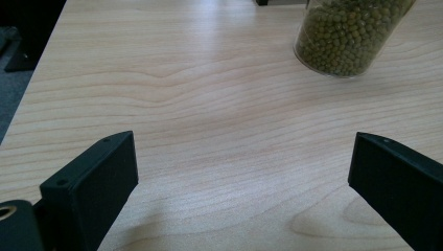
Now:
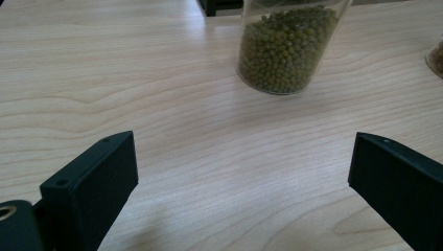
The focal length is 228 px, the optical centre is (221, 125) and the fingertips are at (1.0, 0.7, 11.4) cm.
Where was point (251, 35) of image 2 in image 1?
[321, 16]
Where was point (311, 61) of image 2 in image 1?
[379, 43]
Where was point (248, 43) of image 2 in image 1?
[316, 25]
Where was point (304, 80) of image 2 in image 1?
[367, 63]
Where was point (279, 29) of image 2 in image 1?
[349, 11]
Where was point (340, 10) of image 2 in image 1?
out of view
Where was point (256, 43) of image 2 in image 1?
[325, 24]
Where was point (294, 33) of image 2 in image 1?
[368, 13]
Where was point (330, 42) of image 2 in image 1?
[398, 24]
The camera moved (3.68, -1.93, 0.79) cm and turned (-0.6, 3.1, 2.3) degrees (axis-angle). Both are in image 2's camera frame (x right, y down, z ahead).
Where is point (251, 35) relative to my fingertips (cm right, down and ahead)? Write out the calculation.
Match in image 1: (321, 16)
Lens distortion: small
Without the rotation = (321, 16) rotated by (0.6, -3.1, -2.3) degrees = (303, 12)
Shift in x = 303 - 251 = 52 px
Pixels from centre = 303 - 221 = 82 px
Depth = (focal length · move right - pixels from centre · move ahead) / shift = (228 · 3.68 - 82 · 0.79) / 52 = (839.04 - 64.78) / 52 = 774.26 / 52 = 14.9 cm
Right of the camera = (x - centre x) · depth / focal length = (251 - 221) · 14.9 / 228 = 2.0 cm
Down from the camera = (y - centre y) · depth / focal length = (35 - 125) · 14.9 / 228 = -5.9 cm
From the fingertips = (right, down, depth) - fingertips = (2.0, -5.9, 14.9) - (1.0, 0.7, 11.4) = (1.0, -6.6, 3.5) cm
Would the fingertips close on that exact spot? no
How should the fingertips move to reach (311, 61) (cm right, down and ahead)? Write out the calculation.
Match in image 1: (379, 43)
Lens distortion: small
Without the rotation = (379, 43) rotated by (0.6, -3.1, -2.3) degrees = (359, 37)
Shift in x = 359 - 311 = 48 px
Pixels from centre = 359 - 221 = 138 px
Depth = (focal length · move right - pixels from centre · move ahead) / shift = (228 · 3.68 - 138 · 0.79) / 48 = (839.04 - 109.02) / 48 = 730.02 / 48 = 15.2 cm
Right of the camera = (x - centre x) · depth / focal length = (311 - 221) · 15.2 / 228 = 6.0 cm
Down from the camera = (y - centre y) · depth / focal length = (61 - 125) · 15.2 / 228 = -4.3 cm
From the fingertips = (right, down, depth) - fingertips = (6.0, -4.3, 15.2) - (1.0, 0.7, 11.4) = (5.0, -5.0, 3.8) cm
Would the fingertips close on that exact spot? no
